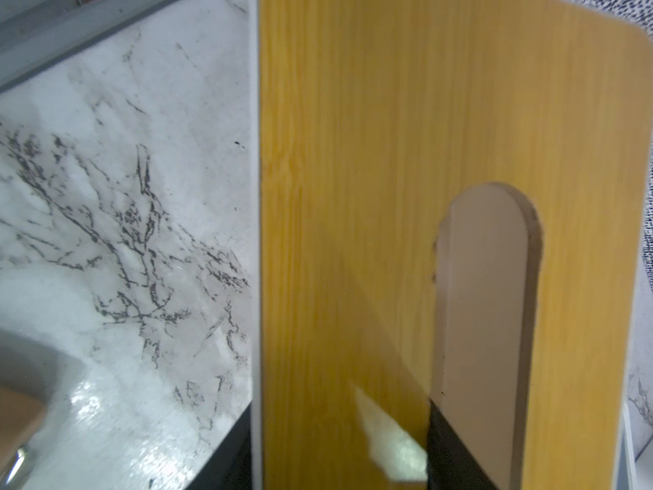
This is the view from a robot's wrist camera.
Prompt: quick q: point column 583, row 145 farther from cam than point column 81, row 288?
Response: no

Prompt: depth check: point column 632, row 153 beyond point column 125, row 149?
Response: no

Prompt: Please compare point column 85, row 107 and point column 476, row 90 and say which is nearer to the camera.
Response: point column 476, row 90

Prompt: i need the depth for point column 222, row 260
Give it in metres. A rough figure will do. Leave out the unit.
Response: 0.14

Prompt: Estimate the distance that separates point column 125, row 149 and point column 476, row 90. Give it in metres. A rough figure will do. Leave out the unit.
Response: 0.14

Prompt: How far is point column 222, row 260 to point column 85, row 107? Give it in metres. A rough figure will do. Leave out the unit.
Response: 0.08

